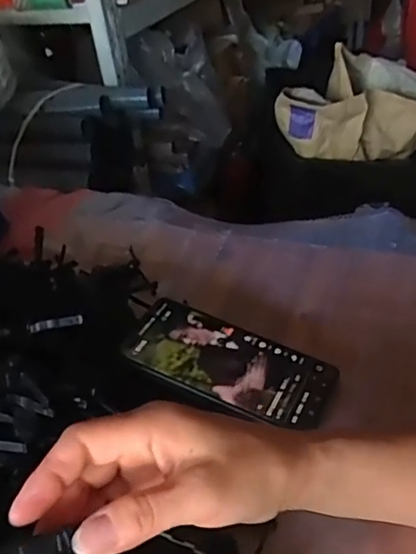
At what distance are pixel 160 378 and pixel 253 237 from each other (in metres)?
0.25

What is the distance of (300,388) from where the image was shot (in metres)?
0.41

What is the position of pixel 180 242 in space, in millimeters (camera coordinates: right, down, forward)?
(-29, -35, 619)

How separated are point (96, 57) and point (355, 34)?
1786 mm

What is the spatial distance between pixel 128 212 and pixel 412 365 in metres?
0.37

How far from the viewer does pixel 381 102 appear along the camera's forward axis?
1167mm

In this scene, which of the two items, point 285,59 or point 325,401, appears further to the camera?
point 285,59

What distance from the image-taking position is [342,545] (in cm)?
32.1

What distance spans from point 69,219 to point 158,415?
0.45 meters

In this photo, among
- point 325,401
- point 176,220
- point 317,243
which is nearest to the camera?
point 325,401

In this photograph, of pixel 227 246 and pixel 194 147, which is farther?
pixel 194 147

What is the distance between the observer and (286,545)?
32.3cm

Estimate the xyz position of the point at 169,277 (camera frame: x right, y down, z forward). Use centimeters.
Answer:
(-3.8, 0.2, 56.9)

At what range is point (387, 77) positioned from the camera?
124.8 cm

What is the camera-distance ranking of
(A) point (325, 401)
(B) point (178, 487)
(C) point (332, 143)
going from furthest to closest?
(C) point (332, 143)
(A) point (325, 401)
(B) point (178, 487)

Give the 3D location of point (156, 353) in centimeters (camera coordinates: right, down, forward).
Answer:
(-4.0, 6.0, 43.3)

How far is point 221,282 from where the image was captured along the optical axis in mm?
558

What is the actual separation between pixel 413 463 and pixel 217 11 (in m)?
1.33

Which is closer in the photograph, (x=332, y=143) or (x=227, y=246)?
(x=227, y=246)

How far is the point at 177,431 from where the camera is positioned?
0.817ft

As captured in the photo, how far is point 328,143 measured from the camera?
118.7 centimetres

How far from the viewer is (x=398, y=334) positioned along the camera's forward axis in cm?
47.8

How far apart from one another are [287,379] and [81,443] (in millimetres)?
212
